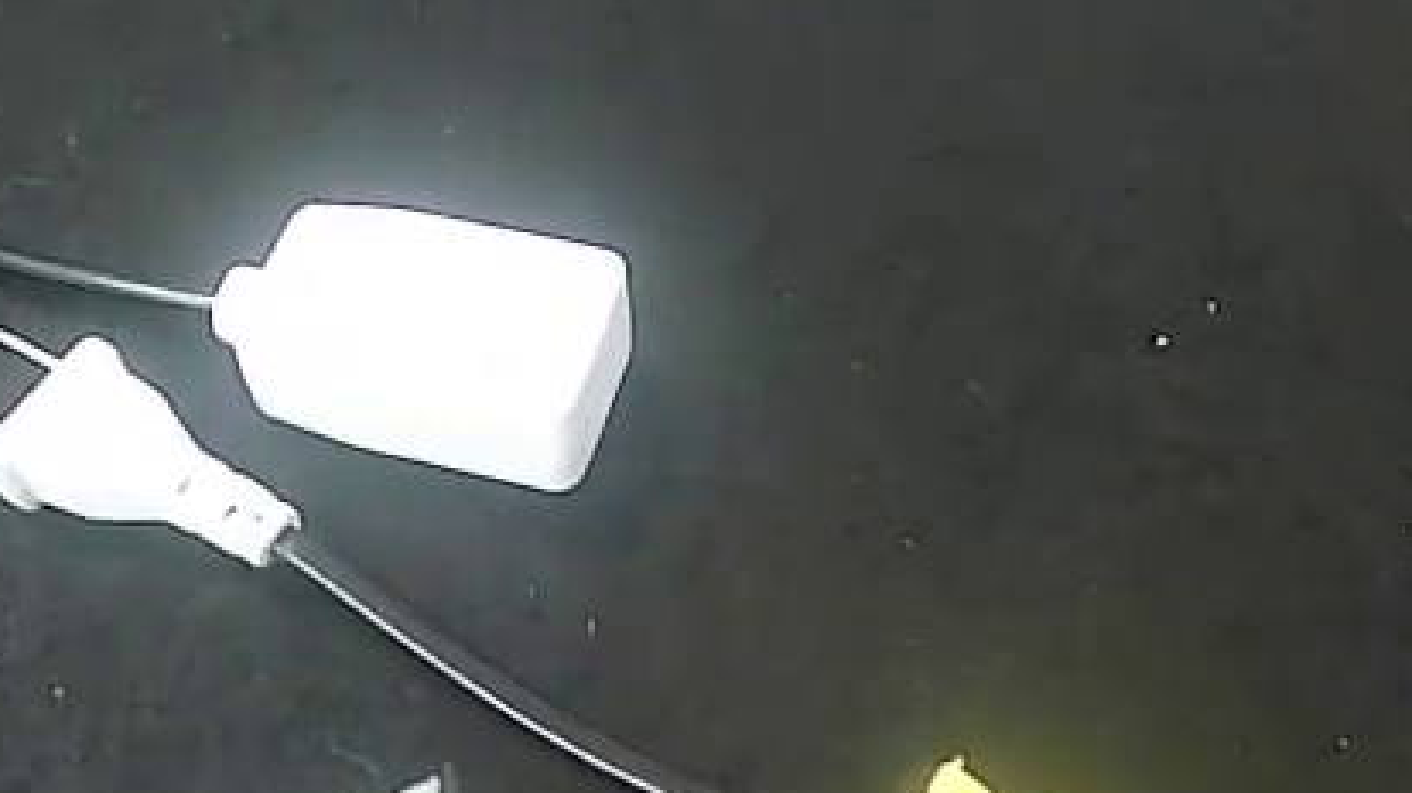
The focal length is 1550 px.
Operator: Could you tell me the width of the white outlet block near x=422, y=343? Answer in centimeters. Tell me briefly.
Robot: About 3.3 centimetres across.
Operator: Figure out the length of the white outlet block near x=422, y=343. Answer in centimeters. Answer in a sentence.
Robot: My estimate is 5.7 centimetres.
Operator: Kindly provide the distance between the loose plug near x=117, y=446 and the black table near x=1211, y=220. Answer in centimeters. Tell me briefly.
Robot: Close to 16.8 centimetres.
